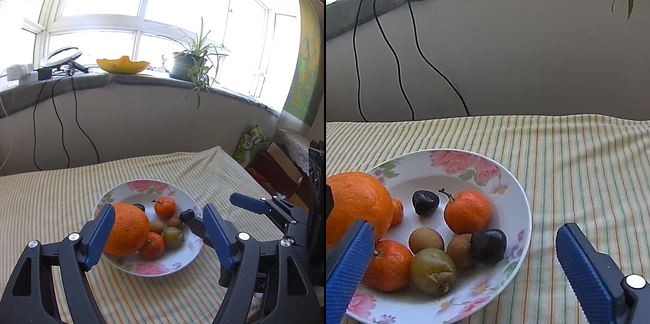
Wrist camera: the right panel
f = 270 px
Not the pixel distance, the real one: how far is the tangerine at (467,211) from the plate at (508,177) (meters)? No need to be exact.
around 0.05 m
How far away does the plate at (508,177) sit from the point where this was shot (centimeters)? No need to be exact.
around 23 cm
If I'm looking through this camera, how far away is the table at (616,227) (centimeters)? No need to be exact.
around 21 cm
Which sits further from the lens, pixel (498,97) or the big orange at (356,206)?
pixel (498,97)
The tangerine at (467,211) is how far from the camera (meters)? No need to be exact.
around 0.20 m
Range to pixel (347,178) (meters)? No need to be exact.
around 0.18 m
